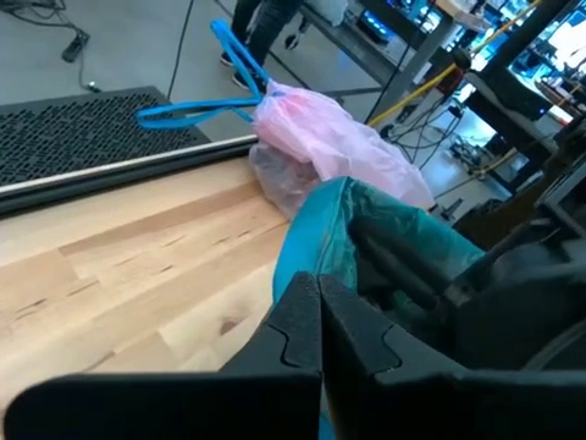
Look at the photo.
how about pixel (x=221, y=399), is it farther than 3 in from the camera No.
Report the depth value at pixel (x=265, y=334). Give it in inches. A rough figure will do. It's roughly 3 in from the lens.
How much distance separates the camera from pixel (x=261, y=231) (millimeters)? 588 mm or so.
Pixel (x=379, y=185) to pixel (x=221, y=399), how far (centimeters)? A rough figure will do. Looks like 62 cm.
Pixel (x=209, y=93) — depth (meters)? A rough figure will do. Pixel (x=209, y=93) sits about 2.33 m away.
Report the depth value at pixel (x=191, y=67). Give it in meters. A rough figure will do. 2.43 m or so.
